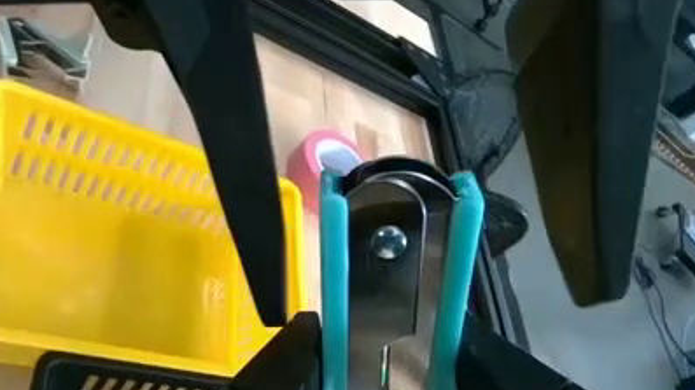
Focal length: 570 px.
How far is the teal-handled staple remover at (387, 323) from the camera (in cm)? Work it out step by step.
True size ≈ 2.1 cm
Endpoints: (323, 323), (462, 324)
Apparent size = sqrt((462 - 323)^2 + (324 - 323)^2) = 139 px
Distance from the camera = focal length * true size / apparent size = 570 * 2.1 / 139 = 8.6 cm
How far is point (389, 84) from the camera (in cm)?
52.2
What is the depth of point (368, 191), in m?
0.081
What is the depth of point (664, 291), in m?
2.982
